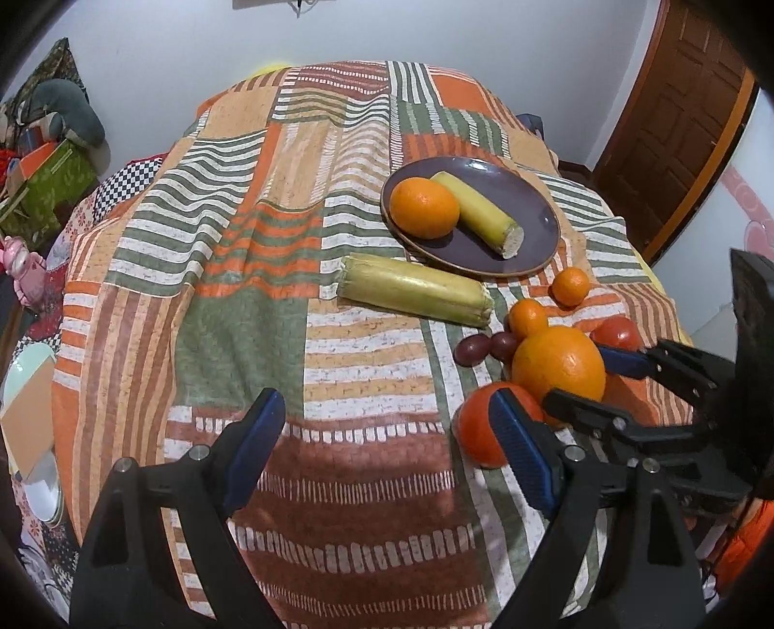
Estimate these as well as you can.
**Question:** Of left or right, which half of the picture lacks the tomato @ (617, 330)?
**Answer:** left

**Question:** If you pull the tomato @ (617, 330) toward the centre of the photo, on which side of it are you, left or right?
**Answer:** left

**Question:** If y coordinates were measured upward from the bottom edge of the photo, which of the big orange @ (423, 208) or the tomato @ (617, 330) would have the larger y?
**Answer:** the big orange

